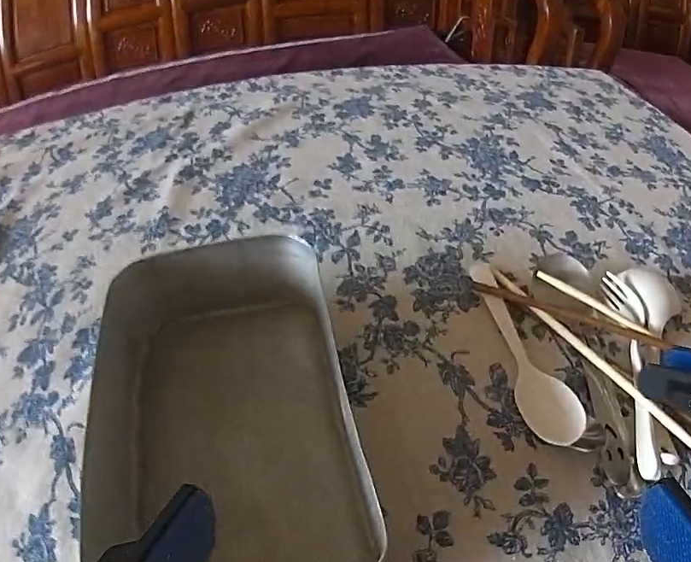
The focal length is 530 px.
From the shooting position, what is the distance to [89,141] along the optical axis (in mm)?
574

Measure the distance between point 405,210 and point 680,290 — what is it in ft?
0.746

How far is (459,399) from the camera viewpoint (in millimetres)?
280

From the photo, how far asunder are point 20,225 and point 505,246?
45.0cm

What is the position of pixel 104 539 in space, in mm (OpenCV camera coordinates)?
(-107, 104, 187)

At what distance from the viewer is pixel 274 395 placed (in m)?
0.287

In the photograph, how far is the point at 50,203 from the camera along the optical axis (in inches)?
18.57

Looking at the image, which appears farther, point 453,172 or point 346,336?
point 453,172

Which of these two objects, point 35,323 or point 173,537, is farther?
point 35,323

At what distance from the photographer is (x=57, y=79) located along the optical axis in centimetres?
116.2

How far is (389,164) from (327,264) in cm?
15.5

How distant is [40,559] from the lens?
8.34 inches

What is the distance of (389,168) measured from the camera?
0.473 m

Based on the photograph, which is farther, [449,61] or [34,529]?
[449,61]

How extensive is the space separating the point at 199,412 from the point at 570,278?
24.9 centimetres

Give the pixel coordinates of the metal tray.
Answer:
(361, 441)

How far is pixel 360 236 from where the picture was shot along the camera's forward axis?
1.299 ft

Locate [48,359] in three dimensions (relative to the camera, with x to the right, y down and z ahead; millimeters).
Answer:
(-206, 47, 316)
